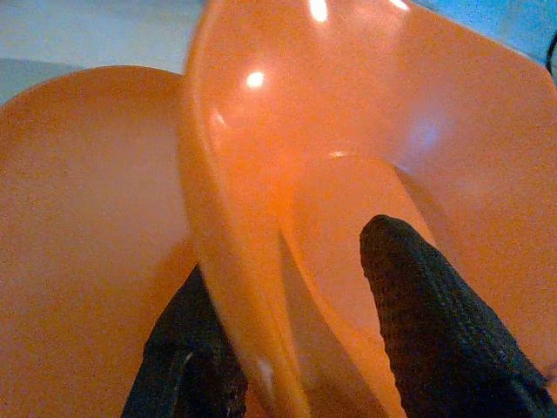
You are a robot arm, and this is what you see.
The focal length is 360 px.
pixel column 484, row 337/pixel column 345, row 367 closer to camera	Pixel column 484, row 337
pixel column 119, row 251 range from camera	133 mm
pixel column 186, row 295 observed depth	68 mm
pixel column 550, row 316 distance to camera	138 mm
